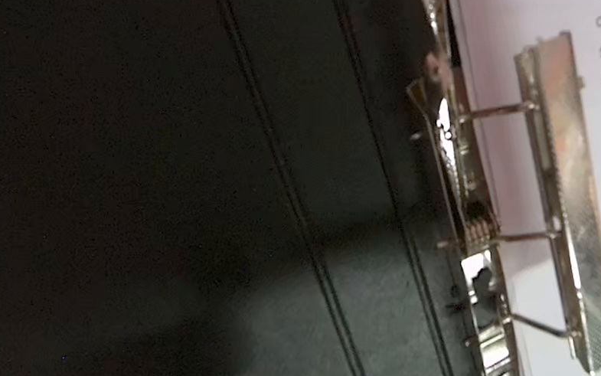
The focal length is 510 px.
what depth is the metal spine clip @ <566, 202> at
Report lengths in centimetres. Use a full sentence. The depth at the metal spine clip @ <566, 202> is 9.2 cm.
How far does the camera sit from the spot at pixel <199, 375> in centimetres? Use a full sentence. From the lens, the spot at pixel <199, 375> is about 11.5 cm away.
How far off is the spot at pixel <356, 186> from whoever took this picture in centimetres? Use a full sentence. The distance from the camera to the spot at pixel <356, 186> comes out to 10.8 cm.
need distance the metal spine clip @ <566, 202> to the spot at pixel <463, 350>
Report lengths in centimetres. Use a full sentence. The real-world distance between the metal spine clip @ <566, 202> and the spot at pixel <463, 350> is approximately 4.7 cm.
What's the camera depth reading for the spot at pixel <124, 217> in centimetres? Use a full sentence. From the viewpoint of this photo, the spot at pixel <124, 217> is 10.5 cm away.
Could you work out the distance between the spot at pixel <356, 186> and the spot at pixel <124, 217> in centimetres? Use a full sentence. As the crow flies, the spot at pixel <356, 186> to the spot at pixel <124, 217> is 4.2 cm.
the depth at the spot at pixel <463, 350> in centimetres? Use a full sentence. From where the picture was taken, the spot at pixel <463, 350> is about 12.2 cm away.
